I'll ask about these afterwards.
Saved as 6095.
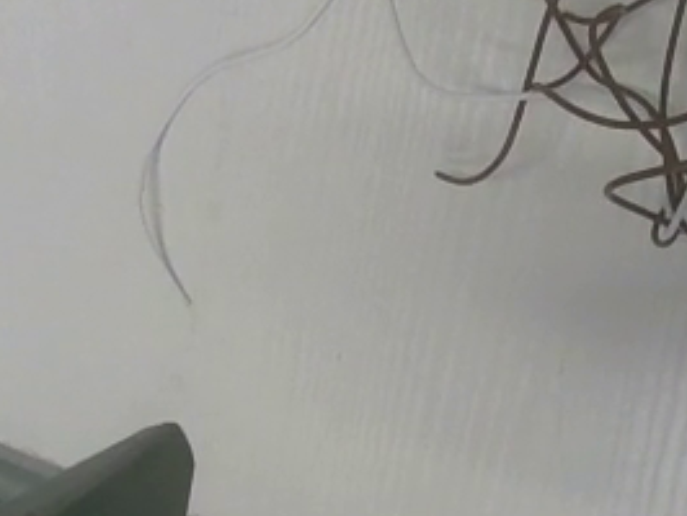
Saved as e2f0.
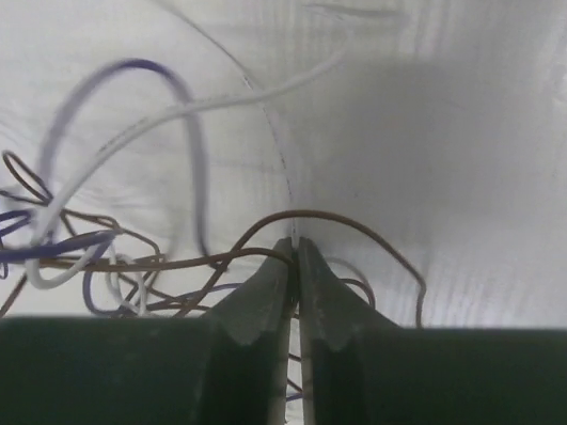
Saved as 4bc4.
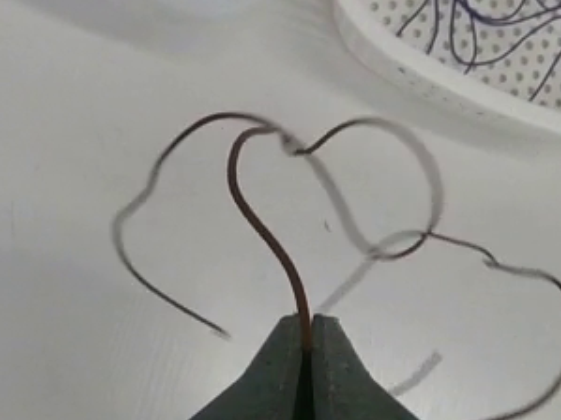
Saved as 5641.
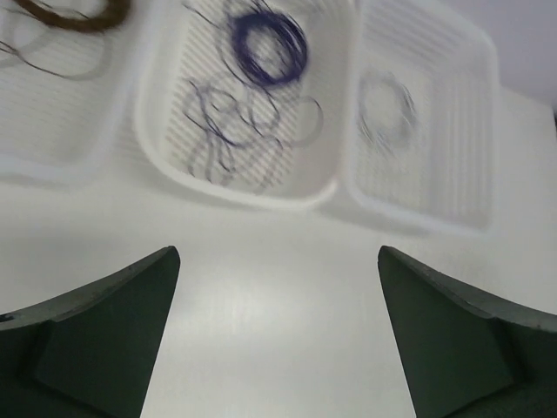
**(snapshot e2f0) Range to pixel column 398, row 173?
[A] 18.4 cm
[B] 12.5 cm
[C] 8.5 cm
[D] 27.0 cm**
B

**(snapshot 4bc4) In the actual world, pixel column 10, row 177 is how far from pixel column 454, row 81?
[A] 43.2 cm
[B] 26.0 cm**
B

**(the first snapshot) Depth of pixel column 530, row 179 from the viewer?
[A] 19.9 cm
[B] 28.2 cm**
B

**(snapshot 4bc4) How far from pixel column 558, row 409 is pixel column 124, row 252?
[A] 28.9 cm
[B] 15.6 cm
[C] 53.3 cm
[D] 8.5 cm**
A

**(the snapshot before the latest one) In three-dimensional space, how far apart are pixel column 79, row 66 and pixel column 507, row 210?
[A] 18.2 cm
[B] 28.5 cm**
B

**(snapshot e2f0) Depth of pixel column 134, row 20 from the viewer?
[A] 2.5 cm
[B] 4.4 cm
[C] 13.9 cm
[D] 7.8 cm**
C

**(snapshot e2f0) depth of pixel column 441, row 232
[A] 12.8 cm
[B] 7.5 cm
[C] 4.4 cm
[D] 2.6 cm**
A

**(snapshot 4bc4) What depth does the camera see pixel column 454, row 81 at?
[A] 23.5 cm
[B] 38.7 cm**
B

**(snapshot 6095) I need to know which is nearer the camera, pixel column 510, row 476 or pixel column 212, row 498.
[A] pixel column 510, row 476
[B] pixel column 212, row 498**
A

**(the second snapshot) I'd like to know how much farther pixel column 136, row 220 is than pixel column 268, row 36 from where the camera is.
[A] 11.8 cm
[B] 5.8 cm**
B

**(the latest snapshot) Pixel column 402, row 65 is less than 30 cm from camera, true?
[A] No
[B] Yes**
A

